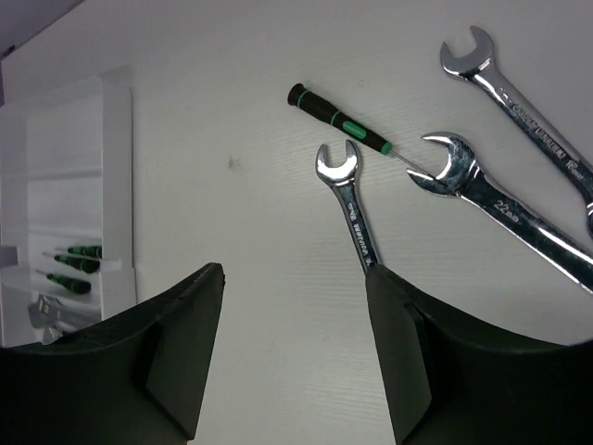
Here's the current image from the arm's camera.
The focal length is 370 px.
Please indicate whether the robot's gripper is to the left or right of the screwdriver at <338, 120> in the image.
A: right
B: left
B
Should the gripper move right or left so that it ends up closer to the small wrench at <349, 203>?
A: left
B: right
B
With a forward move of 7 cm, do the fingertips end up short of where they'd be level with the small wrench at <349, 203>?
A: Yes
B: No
A
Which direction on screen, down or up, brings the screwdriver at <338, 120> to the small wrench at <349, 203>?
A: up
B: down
B
